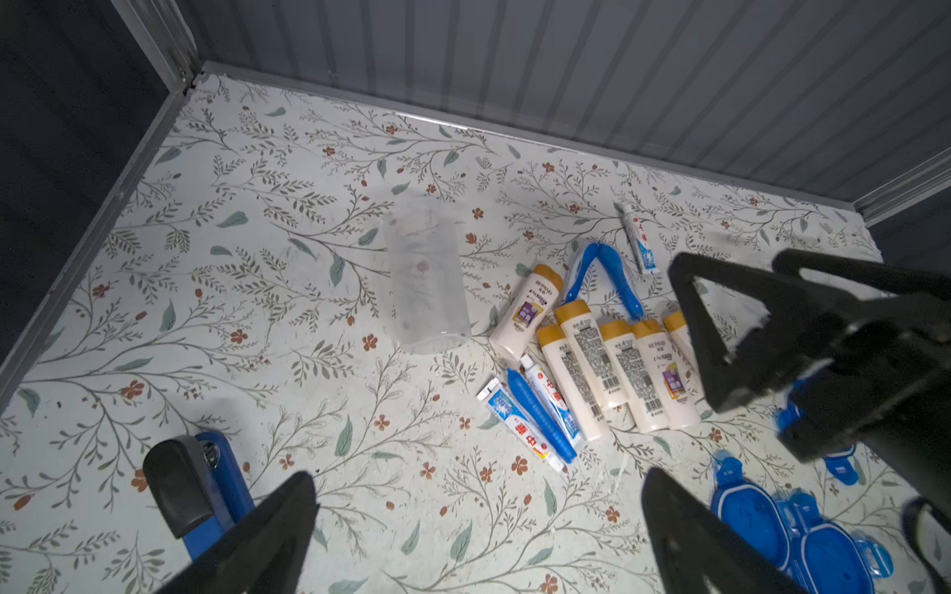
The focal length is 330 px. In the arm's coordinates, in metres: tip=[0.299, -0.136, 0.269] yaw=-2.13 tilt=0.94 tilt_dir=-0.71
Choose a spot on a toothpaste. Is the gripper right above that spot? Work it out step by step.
Toothpaste: pixel (493, 394)
Spot straight below the gripper: (421, 475)
Offset right in the image ≈ 0.072 m
Offset up in the image ≈ 0.072 m
Image right, in the arm's axes = (cos(yaw), sin(yaw)) = (cos(-2.13), sin(-2.13)) = (-0.531, -0.848)
Image up, in the arm's axes = (-sin(yaw), cos(yaw)) = (0.848, -0.531)
Move = offset right · image right + offset up · image up = 0.072 · (-0.531, -0.848) + 0.072 · (0.848, -0.531) = (0.023, -0.099) m
Goal = tip + move = (0.299, -0.136) + (0.023, -0.099) = (0.322, -0.235) m
Distance to move = √(0.023² + (-0.099)²) = 0.102 m
Lined up (within 0.02 m)? 0.102 ≥ 0.02, so no
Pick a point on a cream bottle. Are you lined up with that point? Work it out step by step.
Cream bottle: pixel (536, 298)
Spot straight below the gripper: (421, 475)
Offset right in the image ≈ 0.121 m
Offset up in the image ≈ 0.172 m
Image right, in the arm's axes = (cos(yaw), sin(yaw)) = (cos(-2.13), sin(-2.13)) = (-0.531, -0.848)
Image up, in the arm's axes = (-sin(yaw), cos(yaw)) = (0.848, -0.531)
Move = offset right · image right + offset up · image up = 0.121 · (-0.531, -0.848) + 0.172 · (0.848, -0.531) = (0.082, -0.194) m
Goal = tip + move = (0.299, -0.136) + (0.082, -0.194) = (0.381, -0.330) m
Distance to move = √(0.082² + (-0.194)²) = 0.211 m
Lined up (within 0.02 m)? 0.211 ≥ 0.02, so no
